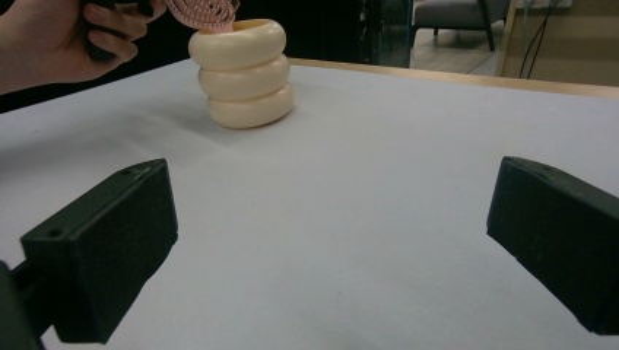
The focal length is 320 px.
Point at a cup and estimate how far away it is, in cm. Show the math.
Location: (244, 72)
Edges: (200, 86), (288, 62)
Size in the image = √((288 − 200)² + (86 − 62)²) = 91 px
True size ≈ 9.6 cm
Depth = focal length × true size ÷ size in the image = 320 × 9.6 ÷ 91 = 33.8 cm
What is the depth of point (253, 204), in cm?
23.7
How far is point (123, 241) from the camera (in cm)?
6.7
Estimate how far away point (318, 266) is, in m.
0.181
